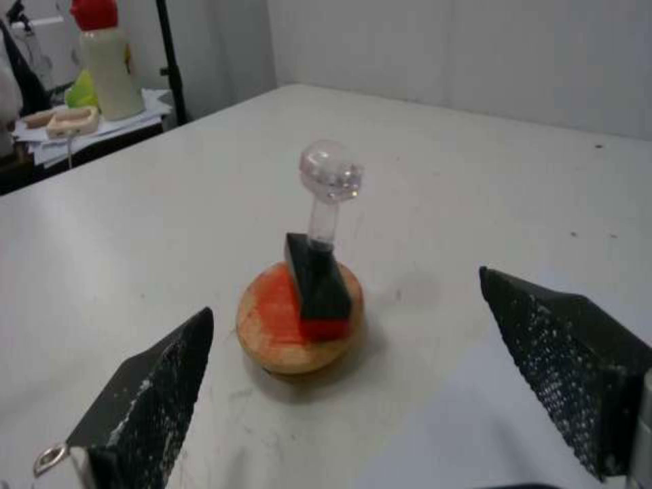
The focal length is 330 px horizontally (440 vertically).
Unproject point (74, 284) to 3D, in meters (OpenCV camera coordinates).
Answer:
(-0.185, 0.021, 0.240)

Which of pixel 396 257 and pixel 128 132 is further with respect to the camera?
pixel 128 132

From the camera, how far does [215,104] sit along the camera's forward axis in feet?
2.931

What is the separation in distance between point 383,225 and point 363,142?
14.4 centimetres

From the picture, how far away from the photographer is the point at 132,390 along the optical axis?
7.7 cm

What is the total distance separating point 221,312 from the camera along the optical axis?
207mm

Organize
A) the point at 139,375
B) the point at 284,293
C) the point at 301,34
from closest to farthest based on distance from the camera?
the point at 139,375 < the point at 284,293 < the point at 301,34

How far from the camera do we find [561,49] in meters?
0.318

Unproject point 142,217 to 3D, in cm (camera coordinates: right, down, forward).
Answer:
(-17.0, -2.0, 30.3)

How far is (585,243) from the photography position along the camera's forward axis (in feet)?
0.735

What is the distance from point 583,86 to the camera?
0.319m

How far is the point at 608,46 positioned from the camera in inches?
11.59

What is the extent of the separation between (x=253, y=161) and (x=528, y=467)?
0.324 metres

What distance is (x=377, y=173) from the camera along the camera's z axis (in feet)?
1.053

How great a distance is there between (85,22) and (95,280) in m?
0.626

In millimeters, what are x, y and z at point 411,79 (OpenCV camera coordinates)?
(118, -173, 454)

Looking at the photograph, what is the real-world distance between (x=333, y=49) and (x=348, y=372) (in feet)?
1.527

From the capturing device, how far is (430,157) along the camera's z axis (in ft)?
1.096

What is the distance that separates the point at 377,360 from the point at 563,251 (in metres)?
0.147

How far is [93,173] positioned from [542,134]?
20.27 inches

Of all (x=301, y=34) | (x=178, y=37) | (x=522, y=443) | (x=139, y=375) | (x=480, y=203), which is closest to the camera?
(x=139, y=375)

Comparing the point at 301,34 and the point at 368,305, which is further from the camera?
the point at 301,34

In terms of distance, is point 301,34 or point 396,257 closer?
point 396,257
